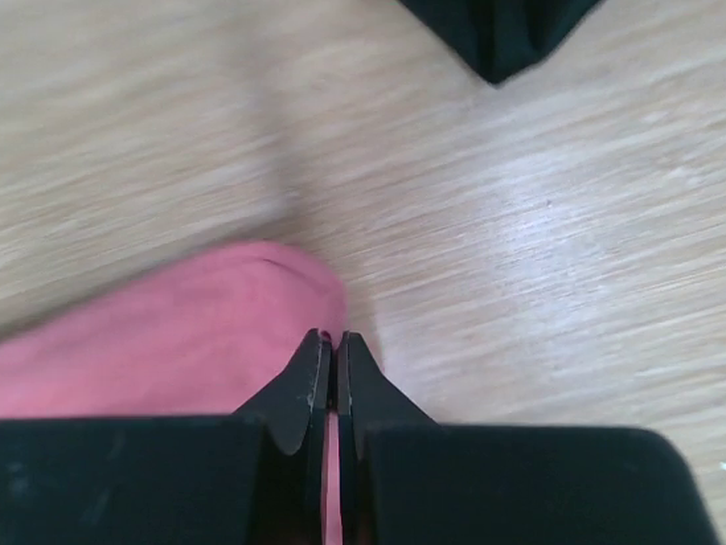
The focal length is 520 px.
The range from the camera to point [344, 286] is twenty-two centimetres.
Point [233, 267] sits twenty-one centimetres from the camera.
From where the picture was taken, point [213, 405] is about twenty-two centimetres away.
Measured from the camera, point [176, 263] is twenty-two centimetres away.
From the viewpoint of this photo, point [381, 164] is twenty-one centimetres away.
